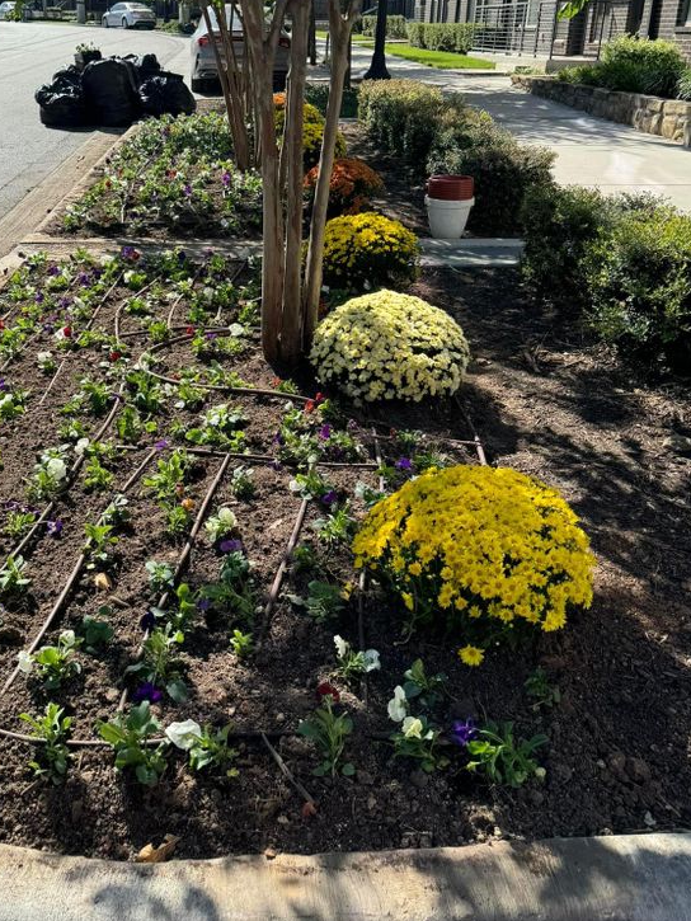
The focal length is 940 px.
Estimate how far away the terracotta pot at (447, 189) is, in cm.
653.5
